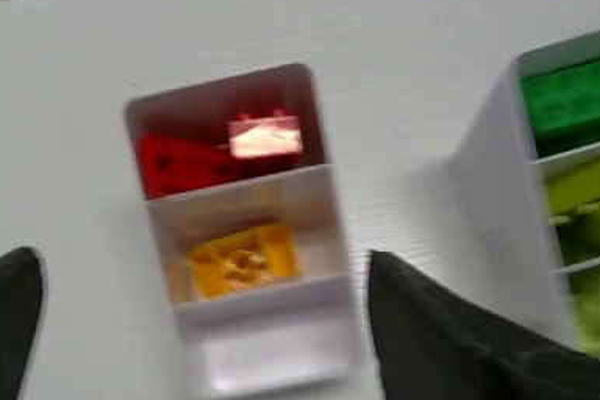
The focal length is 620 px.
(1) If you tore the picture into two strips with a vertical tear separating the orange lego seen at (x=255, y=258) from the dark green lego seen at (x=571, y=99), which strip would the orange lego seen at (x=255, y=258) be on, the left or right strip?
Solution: Left.
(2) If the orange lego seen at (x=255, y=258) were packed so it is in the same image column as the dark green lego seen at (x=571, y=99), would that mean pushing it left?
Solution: No.
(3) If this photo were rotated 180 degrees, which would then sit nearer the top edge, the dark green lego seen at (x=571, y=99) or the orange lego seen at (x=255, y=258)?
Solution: The orange lego.
